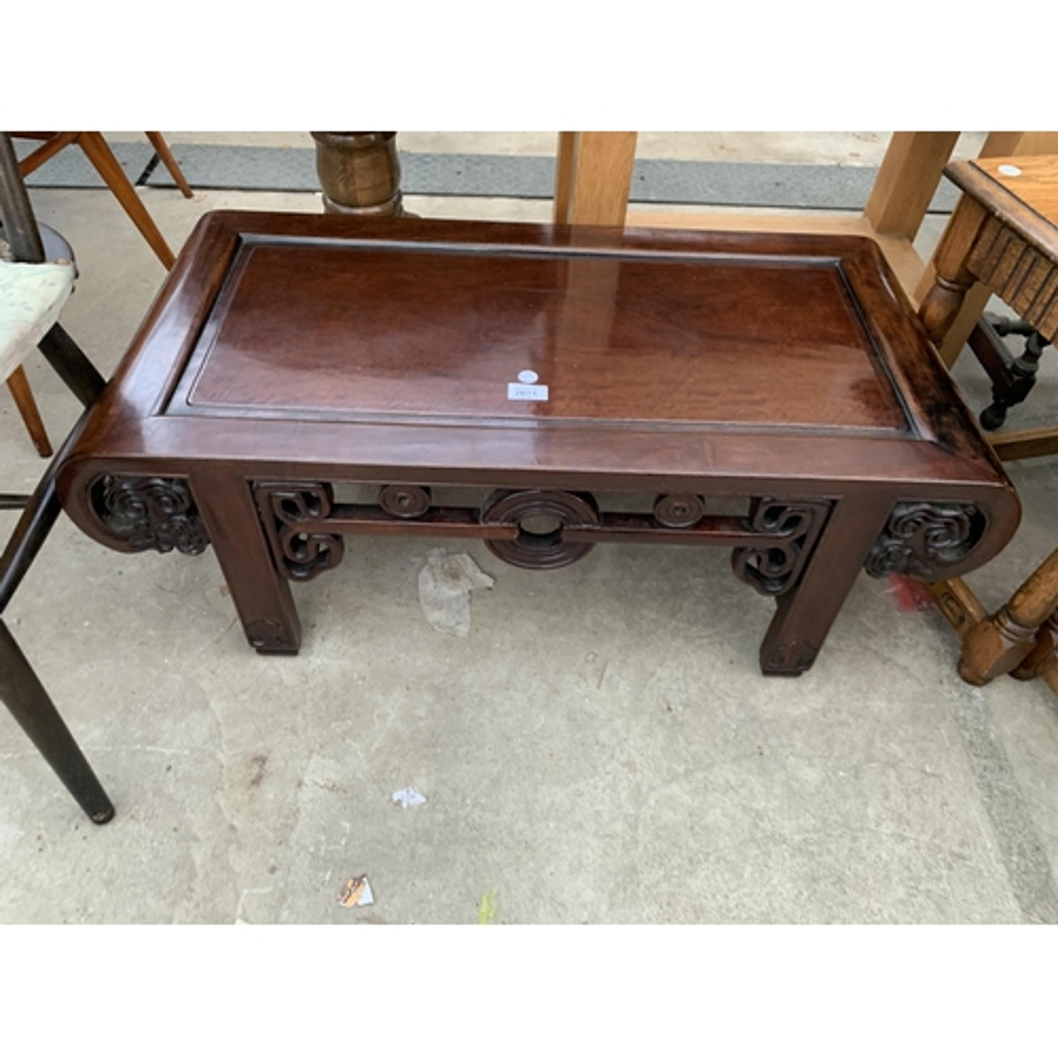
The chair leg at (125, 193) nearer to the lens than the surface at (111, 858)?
nope
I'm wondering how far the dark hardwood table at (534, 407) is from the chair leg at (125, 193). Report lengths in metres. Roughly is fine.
0.87
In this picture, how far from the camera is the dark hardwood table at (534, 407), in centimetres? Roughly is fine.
105
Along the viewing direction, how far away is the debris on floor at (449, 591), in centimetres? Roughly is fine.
131
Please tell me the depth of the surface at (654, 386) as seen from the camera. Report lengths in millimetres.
1077
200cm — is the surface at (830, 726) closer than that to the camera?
yep
